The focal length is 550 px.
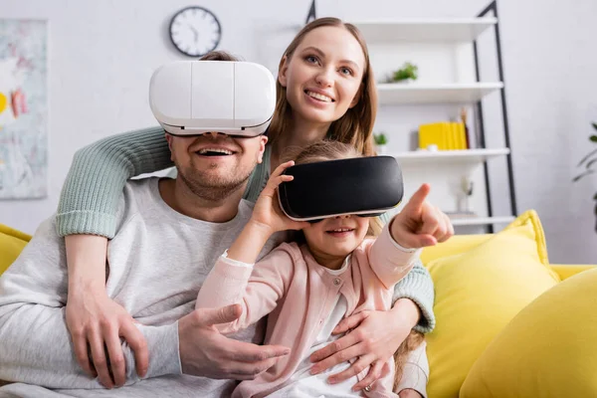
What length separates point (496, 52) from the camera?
11.5 feet

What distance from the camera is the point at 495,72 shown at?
349 cm

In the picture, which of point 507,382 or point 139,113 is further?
point 139,113

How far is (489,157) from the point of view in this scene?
333 cm

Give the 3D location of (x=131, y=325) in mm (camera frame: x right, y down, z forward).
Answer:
(-284, 216, 936)

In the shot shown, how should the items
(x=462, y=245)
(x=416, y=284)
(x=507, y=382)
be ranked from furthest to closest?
(x=462, y=245) > (x=416, y=284) > (x=507, y=382)

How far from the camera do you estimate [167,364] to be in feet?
3.06

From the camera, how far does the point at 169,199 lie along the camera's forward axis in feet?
3.89

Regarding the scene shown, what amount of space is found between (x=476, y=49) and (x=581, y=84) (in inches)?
28.5

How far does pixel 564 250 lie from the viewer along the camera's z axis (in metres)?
3.41

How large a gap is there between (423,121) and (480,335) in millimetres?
2463

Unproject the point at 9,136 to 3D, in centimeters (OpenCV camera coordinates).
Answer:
(-165, -35, 314)

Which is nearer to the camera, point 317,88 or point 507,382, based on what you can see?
point 507,382

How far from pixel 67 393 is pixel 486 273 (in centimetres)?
92

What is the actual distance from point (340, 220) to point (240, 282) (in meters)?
0.23

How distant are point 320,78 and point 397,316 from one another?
0.61 metres

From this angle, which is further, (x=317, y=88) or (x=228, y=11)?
(x=228, y=11)

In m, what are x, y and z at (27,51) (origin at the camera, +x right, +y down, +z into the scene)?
(-1.57, -0.85, 3.18)

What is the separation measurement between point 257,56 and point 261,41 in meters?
0.09

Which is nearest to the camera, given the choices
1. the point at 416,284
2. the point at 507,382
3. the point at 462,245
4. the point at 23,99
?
the point at 507,382

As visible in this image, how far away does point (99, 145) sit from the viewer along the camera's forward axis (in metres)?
1.17

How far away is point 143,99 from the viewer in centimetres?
326

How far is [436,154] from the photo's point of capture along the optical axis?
10.2 feet
